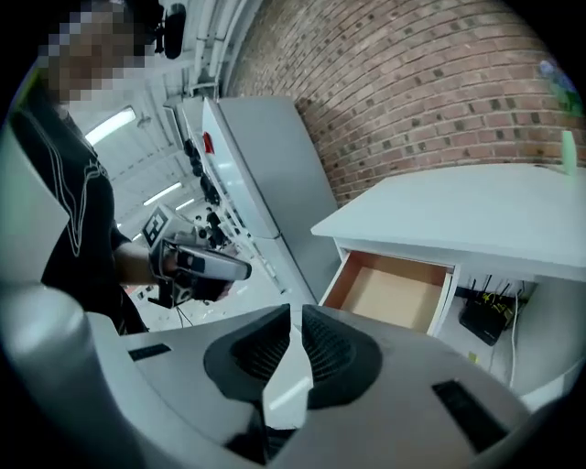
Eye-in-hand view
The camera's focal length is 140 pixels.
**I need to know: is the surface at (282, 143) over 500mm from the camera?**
yes

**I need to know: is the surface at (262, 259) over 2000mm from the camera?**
no

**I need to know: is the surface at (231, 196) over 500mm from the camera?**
yes

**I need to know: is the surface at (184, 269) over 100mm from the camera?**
yes

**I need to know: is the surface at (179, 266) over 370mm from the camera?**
no

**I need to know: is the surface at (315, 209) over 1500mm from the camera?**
no

